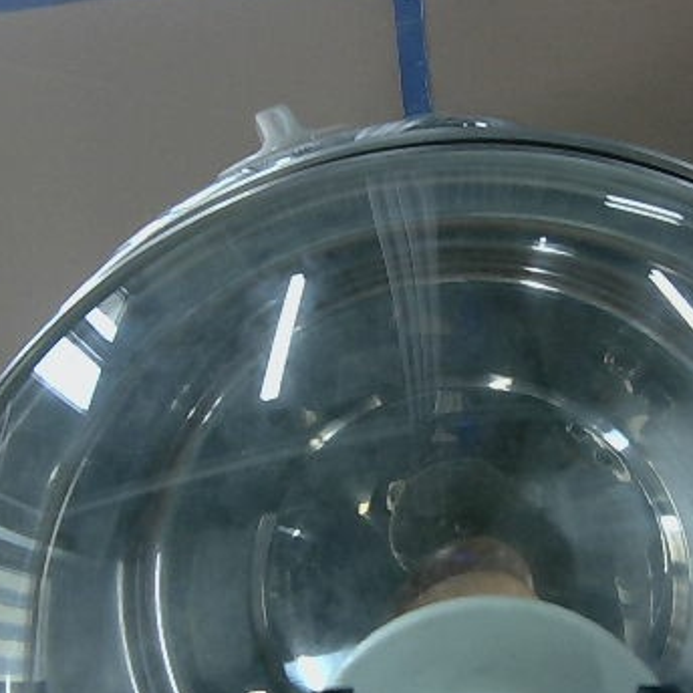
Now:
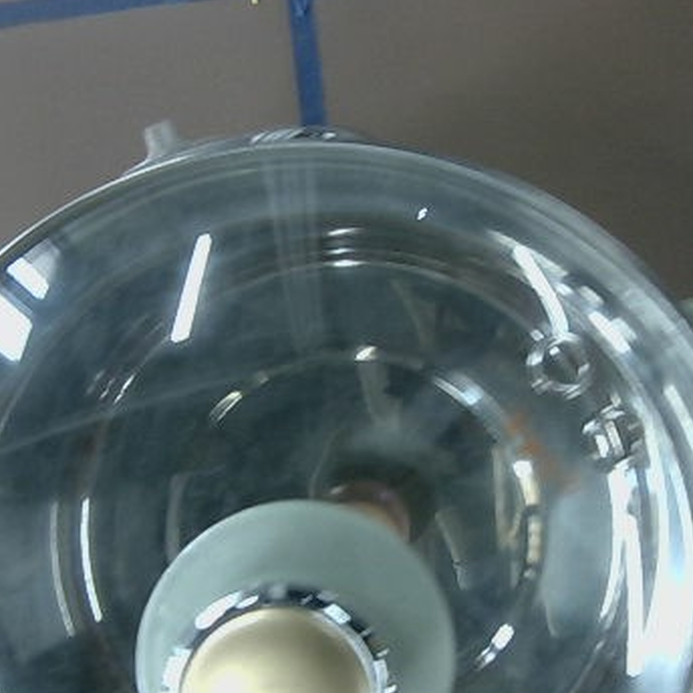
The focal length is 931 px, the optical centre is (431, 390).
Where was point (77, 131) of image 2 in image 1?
[150, 122]
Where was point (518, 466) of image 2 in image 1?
[661, 520]
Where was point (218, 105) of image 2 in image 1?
[310, 96]
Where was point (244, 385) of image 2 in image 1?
[349, 418]
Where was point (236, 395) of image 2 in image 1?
[339, 430]
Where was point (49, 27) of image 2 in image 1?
[122, 3]
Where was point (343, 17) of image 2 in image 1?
[455, 0]
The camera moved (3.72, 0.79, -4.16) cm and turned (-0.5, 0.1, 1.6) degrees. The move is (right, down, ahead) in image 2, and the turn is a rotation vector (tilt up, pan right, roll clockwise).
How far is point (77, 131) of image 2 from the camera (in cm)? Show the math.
Match in image 1: (150, 122)
Lens distortion: small
With the camera's turn undone = (150, 122) rotated by (0.5, -0.1, -1.6) degrees = (140, 121)
Disparity in x = 140 - 77 = 63 px
Pixels from centre = 140 - 431 = -291 px
Depth = (focal length * move right - pixels from centre * move ahead) / disparity = (931 * 3.72 - (-291) * (-4.16)) / 63 = (3463.32 - 1210.56) / 63 = 2252.76 / 63 = 35.8 cm
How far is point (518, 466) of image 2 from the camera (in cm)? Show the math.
Match in image 1: (661, 520)
Lens distortion: small
With the camera's turn undone = (661, 520) rotated by (0.5, -0.1, -1.6) degrees = (662, 505)
Disparity in x = 662 - 518 = 144 px
Pixels from centre = 662 - 431 = 231 px
Depth = (focal length * move right - pixels from centre * move ahead) / disparity = (931 * 3.72 - 231 * (-4.16)) / 144 = (3463.32 - (-960.96)) / 144 = 4424.28 / 144 = 30.7 cm
